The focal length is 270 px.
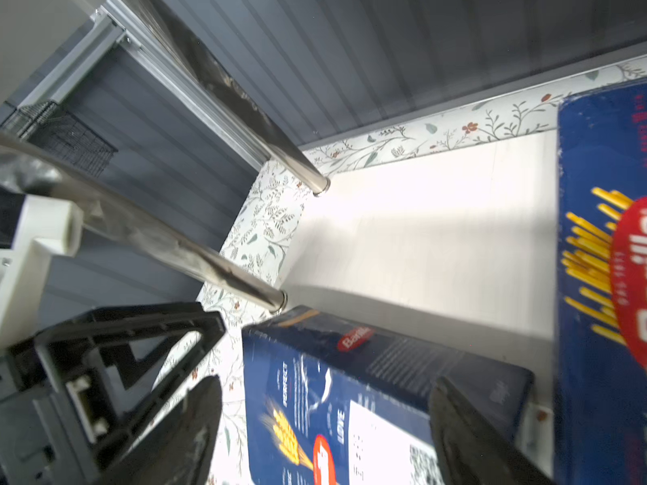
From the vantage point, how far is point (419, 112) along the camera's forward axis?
0.451 meters

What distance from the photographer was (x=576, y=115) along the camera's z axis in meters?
0.180

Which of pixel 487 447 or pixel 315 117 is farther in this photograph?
pixel 315 117

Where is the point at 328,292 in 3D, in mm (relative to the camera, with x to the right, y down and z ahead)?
(6, 50, 291)

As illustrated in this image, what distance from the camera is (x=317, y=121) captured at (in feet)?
1.912

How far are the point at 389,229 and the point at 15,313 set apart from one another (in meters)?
0.271

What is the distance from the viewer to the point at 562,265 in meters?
0.151

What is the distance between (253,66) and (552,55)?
1.546ft

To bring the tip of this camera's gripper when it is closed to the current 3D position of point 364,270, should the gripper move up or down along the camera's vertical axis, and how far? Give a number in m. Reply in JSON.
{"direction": "up", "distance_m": 0.022}

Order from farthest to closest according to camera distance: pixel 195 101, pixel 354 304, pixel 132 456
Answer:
pixel 195 101, pixel 354 304, pixel 132 456

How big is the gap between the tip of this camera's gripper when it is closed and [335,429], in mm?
88

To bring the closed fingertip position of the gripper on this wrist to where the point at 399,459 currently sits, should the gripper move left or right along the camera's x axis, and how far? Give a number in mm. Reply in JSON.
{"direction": "right", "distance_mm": 38}

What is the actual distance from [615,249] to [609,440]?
0.081 meters

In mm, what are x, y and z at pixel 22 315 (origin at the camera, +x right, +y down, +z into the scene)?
(-167, 38, 152)

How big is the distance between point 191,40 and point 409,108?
35.5cm

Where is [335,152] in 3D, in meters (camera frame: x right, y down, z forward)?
(0.024, -0.165, 0.527)

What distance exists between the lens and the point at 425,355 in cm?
17.4

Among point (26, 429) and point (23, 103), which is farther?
point (23, 103)

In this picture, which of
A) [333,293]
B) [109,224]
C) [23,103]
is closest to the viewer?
[109,224]

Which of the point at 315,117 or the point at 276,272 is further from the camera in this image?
the point at 315,117

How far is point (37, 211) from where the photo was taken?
0.516 feet

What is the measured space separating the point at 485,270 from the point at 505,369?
0.228ft

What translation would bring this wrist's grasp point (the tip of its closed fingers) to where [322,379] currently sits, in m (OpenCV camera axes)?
(0.000, 0.032, 0.076)

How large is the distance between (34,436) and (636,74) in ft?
1.693

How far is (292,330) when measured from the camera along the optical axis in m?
0.222

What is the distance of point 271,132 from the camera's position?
317 mm

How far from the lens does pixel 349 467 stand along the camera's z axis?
0.510 feet
